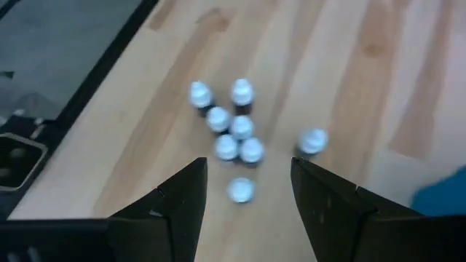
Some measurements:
Prompt: In the wrist-mounted camera's frame, is an up or a down shift needed to point at the small white-capped bottle at 201,95?
Response: Up.

Prompt: If you want to line up with the small white-capped bottle at 201,95, is it a left or a right move?
Response: Left.

Prompt: What's the left-right, up-down, front-back correction to get the jaws on the cap at 243,94?
Response: Left by 1 mm; up by 16 mm; forward by 94 mm.

